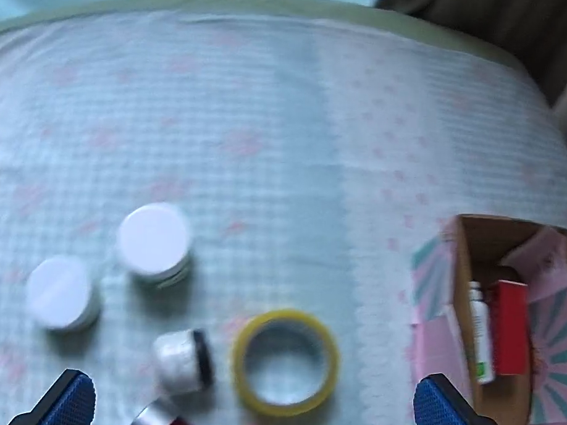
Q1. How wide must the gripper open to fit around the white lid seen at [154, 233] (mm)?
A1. My estimate is 68 millimetres.

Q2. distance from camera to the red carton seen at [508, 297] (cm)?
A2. Its depth is about 34.5 centimetres.

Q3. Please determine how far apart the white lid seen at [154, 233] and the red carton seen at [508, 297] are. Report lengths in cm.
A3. About 36.7 centimetres.

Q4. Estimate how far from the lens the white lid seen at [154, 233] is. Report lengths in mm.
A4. Approximately 333 millimetres.

